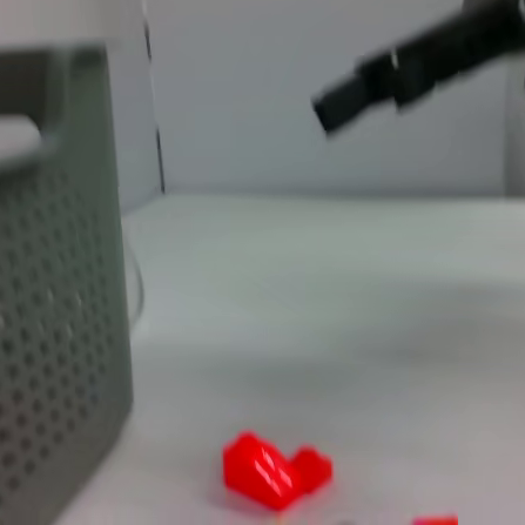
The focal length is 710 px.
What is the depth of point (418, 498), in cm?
29.9
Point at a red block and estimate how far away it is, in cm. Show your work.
Location: (257, 471)
Endpoints: (223, 451), (301, 495)
Apparent size = √((301 − 223)² + (495 − 451)²) = 90 px
Actual size ≈ 3.7 cm
Depth = focal length × actual size ÷ apparent size = 710 × 3.7 ÷ 90 = 29.2 cm
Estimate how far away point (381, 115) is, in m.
0.789
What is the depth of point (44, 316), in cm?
27.6
